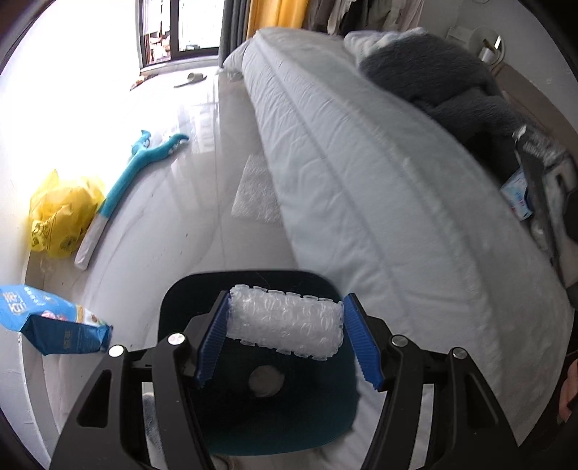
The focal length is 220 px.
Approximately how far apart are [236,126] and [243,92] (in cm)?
41.1

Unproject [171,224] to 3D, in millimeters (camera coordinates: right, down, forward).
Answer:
(-341, -45, 587)

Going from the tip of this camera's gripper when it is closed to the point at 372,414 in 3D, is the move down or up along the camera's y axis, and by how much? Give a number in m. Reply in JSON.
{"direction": "down", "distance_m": 0.148}

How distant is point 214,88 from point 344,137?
129.3 cm

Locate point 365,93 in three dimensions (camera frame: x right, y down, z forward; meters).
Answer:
(0.108, -0.204, 0.249)

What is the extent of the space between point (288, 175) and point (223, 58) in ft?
5.219

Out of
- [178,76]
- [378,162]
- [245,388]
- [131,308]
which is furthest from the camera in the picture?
[178,76]

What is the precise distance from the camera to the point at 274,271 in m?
0.264

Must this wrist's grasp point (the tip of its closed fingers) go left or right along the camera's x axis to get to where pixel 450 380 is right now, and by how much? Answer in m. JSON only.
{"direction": "right", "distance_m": 0.055}

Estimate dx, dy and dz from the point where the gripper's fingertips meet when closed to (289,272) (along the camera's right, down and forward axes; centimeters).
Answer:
(0.2, 0.5, 13.5)

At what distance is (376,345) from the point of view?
0.074 metres

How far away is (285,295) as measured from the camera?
12.2 cm

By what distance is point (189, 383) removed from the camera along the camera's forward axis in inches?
2.29

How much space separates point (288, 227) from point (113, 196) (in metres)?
0.612

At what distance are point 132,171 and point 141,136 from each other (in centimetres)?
24.0

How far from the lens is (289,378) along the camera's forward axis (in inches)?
16.38

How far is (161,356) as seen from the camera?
0.061 m

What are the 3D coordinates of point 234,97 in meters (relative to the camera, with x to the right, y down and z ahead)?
(-0.297, -0.787, 1.030)

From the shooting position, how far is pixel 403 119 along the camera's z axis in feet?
0.713

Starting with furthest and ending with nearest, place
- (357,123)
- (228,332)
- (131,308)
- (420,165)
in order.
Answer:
1. (131,308)
2. (357,123)
3. (420,165)
4. (228,332)

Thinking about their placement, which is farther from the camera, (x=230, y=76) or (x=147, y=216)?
(x=230, y=76)

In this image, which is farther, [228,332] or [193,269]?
[193,269]

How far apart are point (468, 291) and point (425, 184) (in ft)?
0.311

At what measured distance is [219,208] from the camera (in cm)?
64.1

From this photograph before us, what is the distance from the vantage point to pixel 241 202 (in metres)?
0.659

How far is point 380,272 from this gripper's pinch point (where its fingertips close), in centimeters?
10.1

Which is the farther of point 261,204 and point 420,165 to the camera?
point 261,204
